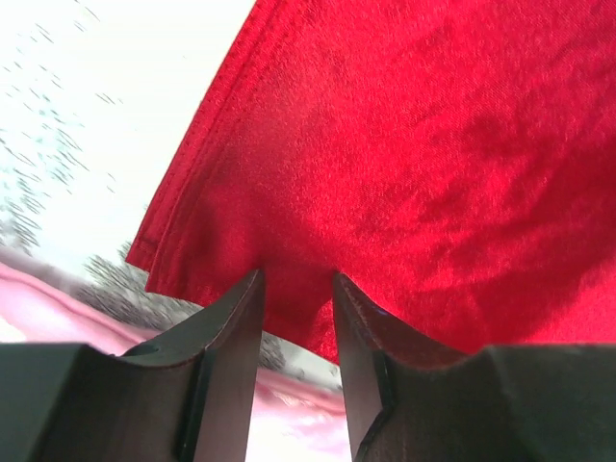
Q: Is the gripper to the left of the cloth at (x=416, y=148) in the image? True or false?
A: true
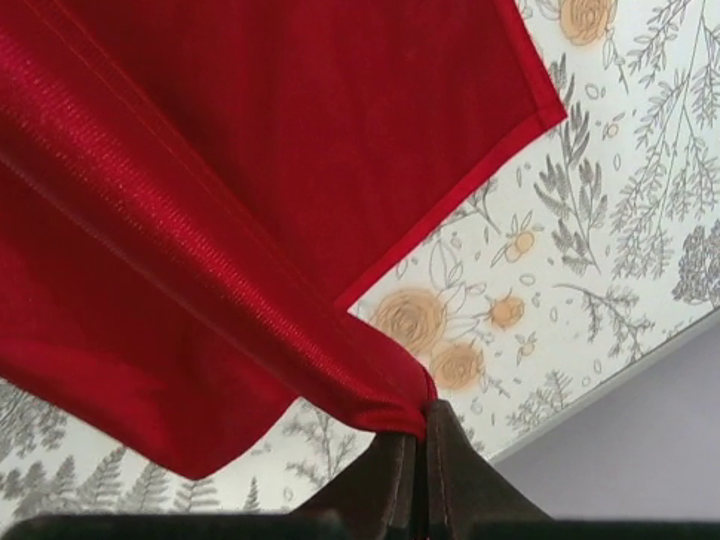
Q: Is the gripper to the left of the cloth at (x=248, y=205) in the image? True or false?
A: false
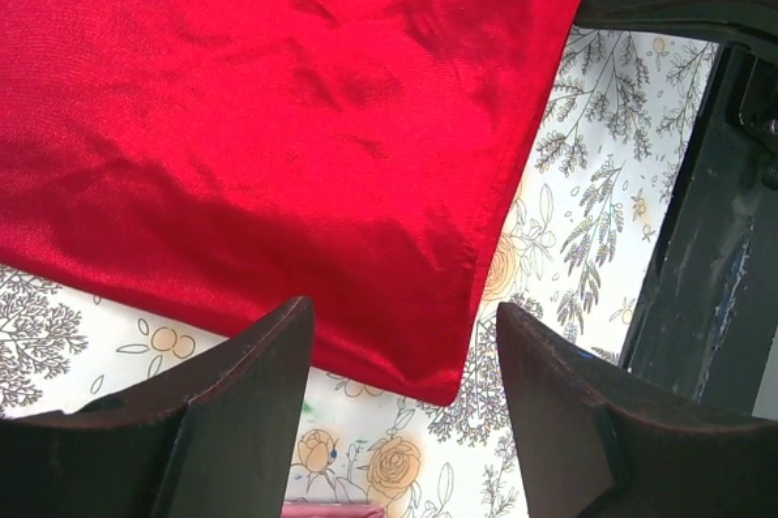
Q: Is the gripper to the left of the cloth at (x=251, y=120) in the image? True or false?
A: false
